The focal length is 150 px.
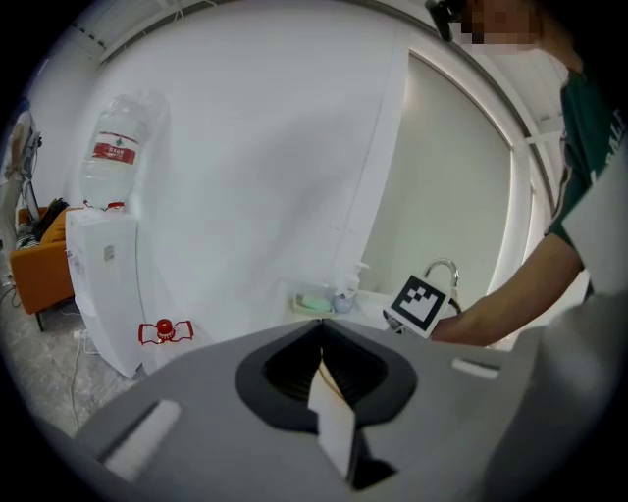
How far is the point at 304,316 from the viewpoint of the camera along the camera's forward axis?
0.366m

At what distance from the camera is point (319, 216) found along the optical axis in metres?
0.475

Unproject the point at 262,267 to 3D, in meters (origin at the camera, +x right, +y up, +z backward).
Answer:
(-0.187, -0.063, -0.491)

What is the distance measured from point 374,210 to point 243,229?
44.9 centimetres

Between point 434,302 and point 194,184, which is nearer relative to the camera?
point 434,302

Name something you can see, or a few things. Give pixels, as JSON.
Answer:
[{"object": "pale flat strip", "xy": [331, 422]}]

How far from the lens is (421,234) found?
0.699 meters

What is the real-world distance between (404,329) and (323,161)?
49.4 cm

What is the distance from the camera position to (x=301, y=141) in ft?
1.408

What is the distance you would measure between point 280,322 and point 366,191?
46.5 centimetres

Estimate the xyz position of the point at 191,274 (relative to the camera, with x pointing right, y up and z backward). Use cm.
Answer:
(-49.1, -9.9, -47.8)

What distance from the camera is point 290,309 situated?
366 mm

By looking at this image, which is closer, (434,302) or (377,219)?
(434,302)

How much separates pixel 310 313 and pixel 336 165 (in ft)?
1.520

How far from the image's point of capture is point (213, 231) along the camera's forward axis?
45.9 cm

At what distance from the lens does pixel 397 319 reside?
0.154 meters

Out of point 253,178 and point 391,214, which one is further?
point 391,214

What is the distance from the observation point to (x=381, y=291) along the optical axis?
0.722 meters
